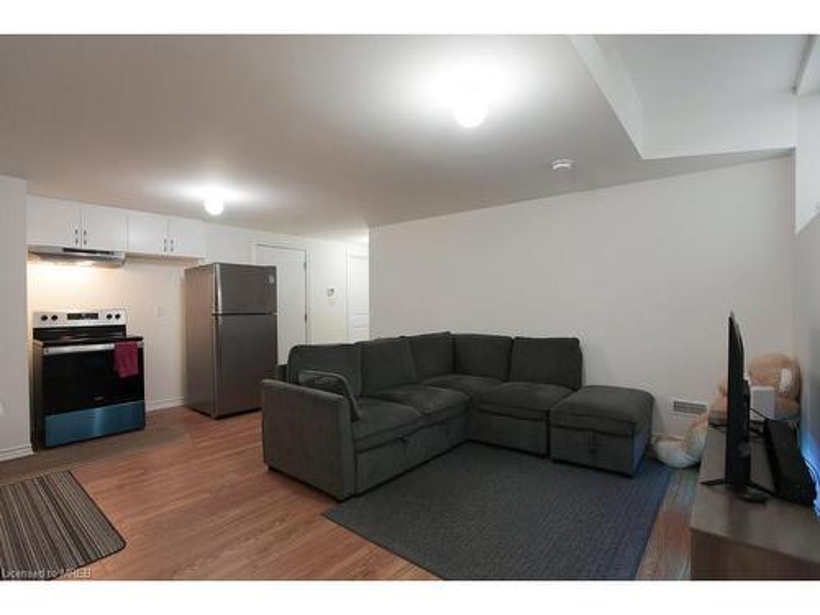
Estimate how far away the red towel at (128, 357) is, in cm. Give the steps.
Edge pixels: (126, 340), (126, 378)
Actual span ≈ 36.1 cm
Span in pixels = 378 − 340 = 38 px
Focal length ≈ 400 px
Depth = focal length × actual span / span in pixels = 400 × 36.1 / 38 = 380.0 cm
